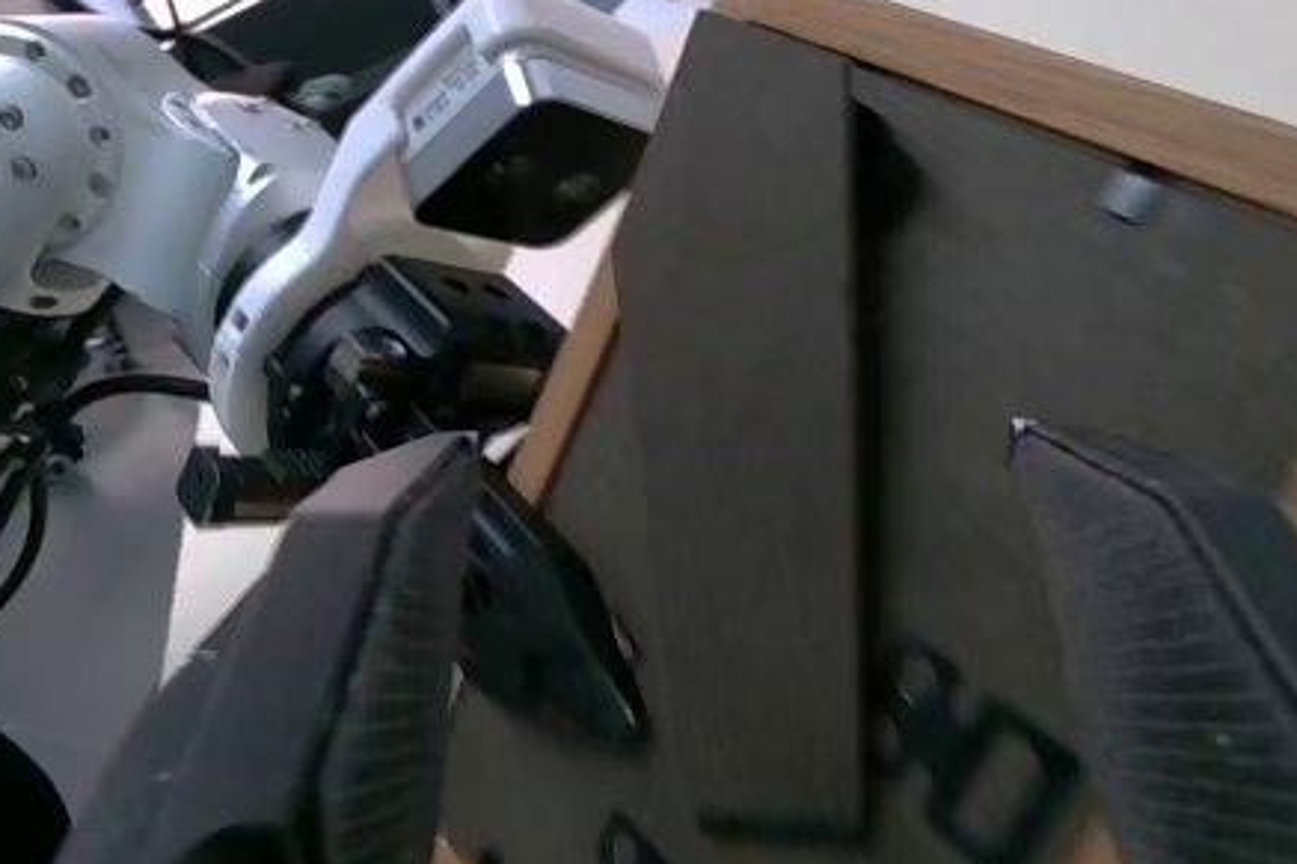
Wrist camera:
[request] What depth does the camera see the fold-out stand at pixel (773, 446) at? Roughly is fine. Spell it out.
[reply] one hundred seventy-five millimetres
[request] What is the true length of the fold-out stand at pixel (773, 446), not its size in pixels? Roughly is fine. Spell it out.
[reply] one hundred twenty-seven millimetres
